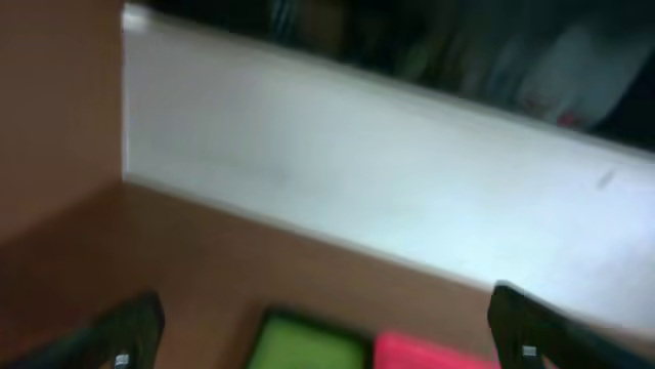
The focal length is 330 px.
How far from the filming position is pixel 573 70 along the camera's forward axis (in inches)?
24.53

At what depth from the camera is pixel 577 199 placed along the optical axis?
0.695m

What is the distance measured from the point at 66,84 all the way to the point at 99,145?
15.5 centimetres

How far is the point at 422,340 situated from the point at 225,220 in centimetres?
48.2

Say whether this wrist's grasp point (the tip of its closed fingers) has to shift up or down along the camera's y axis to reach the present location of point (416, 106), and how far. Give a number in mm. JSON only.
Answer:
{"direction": "up", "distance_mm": 194}

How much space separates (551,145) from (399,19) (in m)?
0.390

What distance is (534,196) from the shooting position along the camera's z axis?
70.8 centimetres

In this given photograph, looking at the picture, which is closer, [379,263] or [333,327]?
[333,327]

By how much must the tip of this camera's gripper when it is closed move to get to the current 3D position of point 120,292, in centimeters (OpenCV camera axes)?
(-33.4, 13.8, 43.4)

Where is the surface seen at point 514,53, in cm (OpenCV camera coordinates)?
(35.4, -25.0, 62.8)

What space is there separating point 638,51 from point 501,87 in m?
0.230

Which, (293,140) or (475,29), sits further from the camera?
(293,140)

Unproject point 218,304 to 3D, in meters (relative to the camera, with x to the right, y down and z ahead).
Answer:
(-0.185, 0.201, 0.557)

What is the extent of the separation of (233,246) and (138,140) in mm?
372

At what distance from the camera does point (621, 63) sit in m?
0.607

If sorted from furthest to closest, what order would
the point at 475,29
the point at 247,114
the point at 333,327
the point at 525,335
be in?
the point at 247,114 → the point at 475,29 → the point at 333,327 → the point at 525,335

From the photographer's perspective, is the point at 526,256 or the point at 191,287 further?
the point at 526,256

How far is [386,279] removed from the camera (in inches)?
28.59

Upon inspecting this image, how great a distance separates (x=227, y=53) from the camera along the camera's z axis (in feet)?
2.250

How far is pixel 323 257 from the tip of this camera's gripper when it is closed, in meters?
0.656

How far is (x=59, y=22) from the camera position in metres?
0.564

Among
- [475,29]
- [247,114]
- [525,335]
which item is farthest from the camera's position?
[247,114]

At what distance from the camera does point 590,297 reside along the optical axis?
0.787 metres

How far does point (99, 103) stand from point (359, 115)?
54.8 centimetres

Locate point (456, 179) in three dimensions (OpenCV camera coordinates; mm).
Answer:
(278, -12, 720)

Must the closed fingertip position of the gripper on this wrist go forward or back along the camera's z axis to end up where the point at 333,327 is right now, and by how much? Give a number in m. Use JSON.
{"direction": "forward", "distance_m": 0.466}

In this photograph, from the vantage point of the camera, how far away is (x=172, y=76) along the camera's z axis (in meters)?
0.724
